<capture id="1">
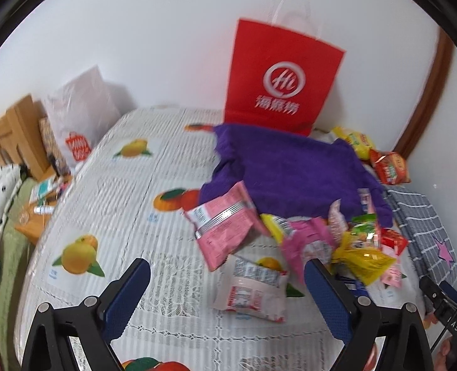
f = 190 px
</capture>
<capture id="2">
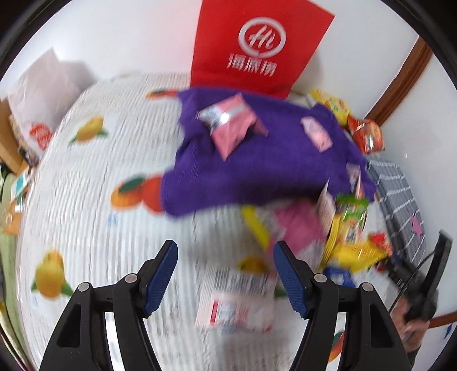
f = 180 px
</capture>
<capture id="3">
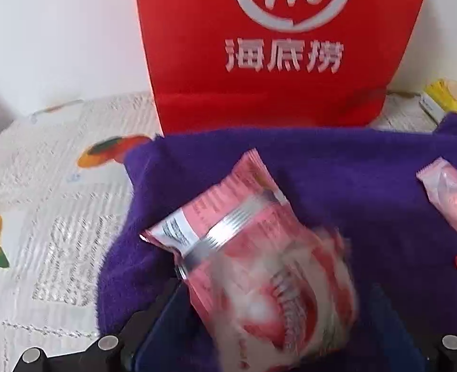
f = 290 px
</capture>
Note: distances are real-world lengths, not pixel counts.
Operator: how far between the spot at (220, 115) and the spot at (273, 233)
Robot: Roughly 155 mm
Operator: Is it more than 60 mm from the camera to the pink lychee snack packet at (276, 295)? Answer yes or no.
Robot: Yes
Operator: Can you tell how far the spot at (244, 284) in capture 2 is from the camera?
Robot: Roughly 157 mm
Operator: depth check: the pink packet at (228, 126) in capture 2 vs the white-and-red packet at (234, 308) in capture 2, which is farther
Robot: The pink packet
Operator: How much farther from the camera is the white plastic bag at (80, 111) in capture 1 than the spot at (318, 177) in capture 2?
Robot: 91 mm
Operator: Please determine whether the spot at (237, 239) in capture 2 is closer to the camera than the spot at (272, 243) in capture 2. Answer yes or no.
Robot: No
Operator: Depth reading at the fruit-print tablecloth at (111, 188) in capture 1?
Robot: Roughly 277 mm
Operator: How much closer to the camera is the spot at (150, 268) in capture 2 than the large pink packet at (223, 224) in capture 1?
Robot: 132 mm
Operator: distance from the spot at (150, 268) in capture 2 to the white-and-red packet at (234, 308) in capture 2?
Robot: Roughly 102 mm
